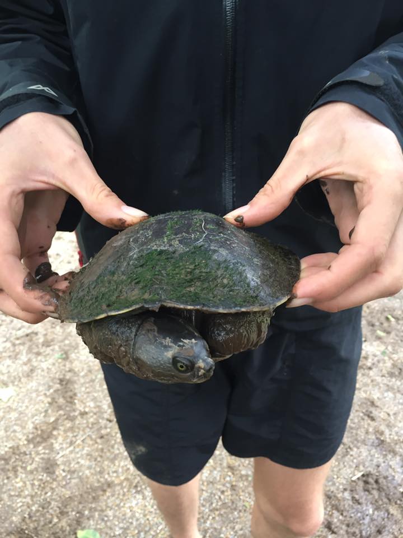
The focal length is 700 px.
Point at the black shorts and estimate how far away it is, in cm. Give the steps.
Pixel: (248, 400)
Opposite edges: (125, 443), (357, 362)
Size in pixels = sqrt((357 - 125)**2 + (443 - 362)**2) = 246 px
True size ~ 36.0 cm
Distance from the camera = focal length * true size / size in pixels = 700 * 36.0 / 246 = 102.4 cm
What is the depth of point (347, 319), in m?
0.985
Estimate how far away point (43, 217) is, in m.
0.879
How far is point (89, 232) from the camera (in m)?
0.984
